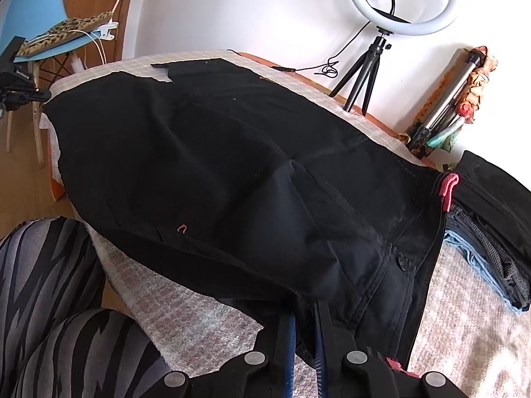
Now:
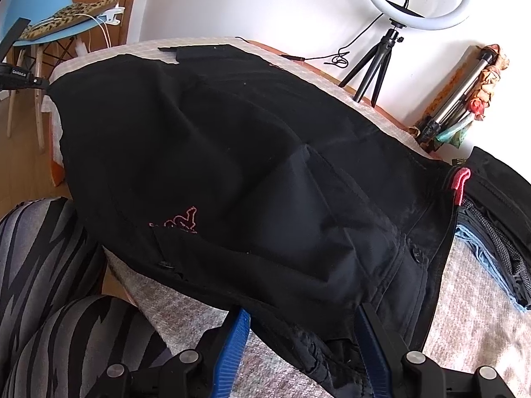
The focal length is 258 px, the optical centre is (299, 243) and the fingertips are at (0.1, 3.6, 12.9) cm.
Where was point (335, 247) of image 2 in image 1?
[319, 259]
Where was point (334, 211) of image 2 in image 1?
[319, 223]
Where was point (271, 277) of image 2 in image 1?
[256, 289]
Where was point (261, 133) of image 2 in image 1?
[248, 151]
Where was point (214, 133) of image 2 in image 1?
[203, 152]
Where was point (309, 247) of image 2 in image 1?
[294, 259]
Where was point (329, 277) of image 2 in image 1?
[313, 288]
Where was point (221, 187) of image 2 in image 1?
[209, 205]
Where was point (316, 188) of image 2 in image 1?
[301, 203]
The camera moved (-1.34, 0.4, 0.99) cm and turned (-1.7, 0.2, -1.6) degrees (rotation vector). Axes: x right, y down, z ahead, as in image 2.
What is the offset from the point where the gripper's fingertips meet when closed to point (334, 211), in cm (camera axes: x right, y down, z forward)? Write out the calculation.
In image 1: (319, 223)
Lens distortion: too large to triangulate
Depth ≈ 21.0 cm
Right of the camera = (x − centre x) × depth / focal length = (334 − 299) × 21.0 / 258 = 2.8 cm
Down from the camera = (y − centre y) × depth / focal length = (211 − 243) × 21.0 / 258 = -2.6 cm
Offset = (right, down, depth) − fingertips = (2.8, -2.6, 21.0) − (0.1, 3.6, 12.9) = (2.7, -6.2, 8.1) cm
If I closed now, would that point be between the fingertips? no
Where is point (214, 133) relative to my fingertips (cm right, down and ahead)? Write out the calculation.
In image 1: (203, 152)
Lens distortion: too large to triangulate
Depth ≈ 22.2 cm
Right of the camera ≈ -8.2 cm
Down from the camera ≈ -10.5 cm
Offset = (right, down, depth) − fingertips = (-8.2, -10.5, 22.2) − (0.1, 3.6, 12.9) = (-8.3, -14.1, 9.3) cm
If I closed now, would that point be between the fingertips? no
